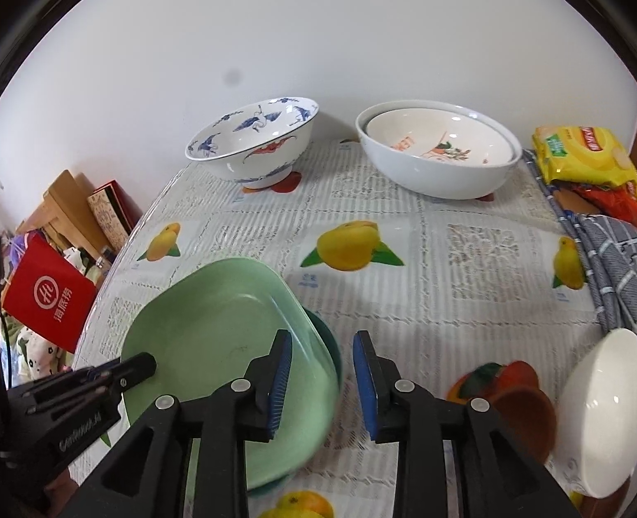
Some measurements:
What's the camera's distance to pixel (x=122, y=314)? (Unit: cm) About 23.6 centimetres from the camera.
What depth does the camera see pixel (x=508, y=289) at? (Unit: cm) I'd say 17.6 centimetres.
quick check: pixel (x=477, y=255) or pixel (x=290, y=170) closer to cam? Looks like pixel (x=477, y=255).
